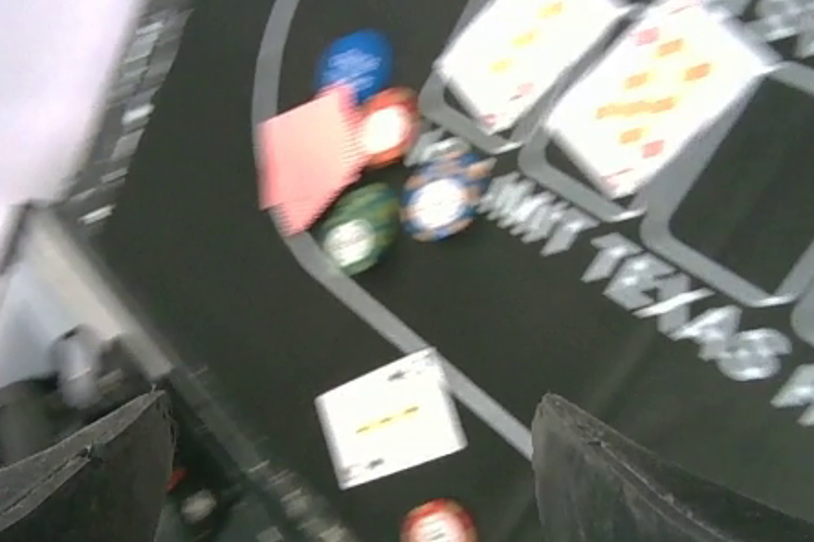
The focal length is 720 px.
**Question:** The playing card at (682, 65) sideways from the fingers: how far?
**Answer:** Right by 16.0 cm.

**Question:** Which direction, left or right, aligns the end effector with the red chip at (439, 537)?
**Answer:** Right.

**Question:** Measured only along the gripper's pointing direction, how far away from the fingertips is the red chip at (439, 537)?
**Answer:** 8.8 cm.

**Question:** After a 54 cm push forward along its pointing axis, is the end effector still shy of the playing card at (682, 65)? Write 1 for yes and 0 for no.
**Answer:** 0

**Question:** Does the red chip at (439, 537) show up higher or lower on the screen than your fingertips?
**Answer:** Lower.

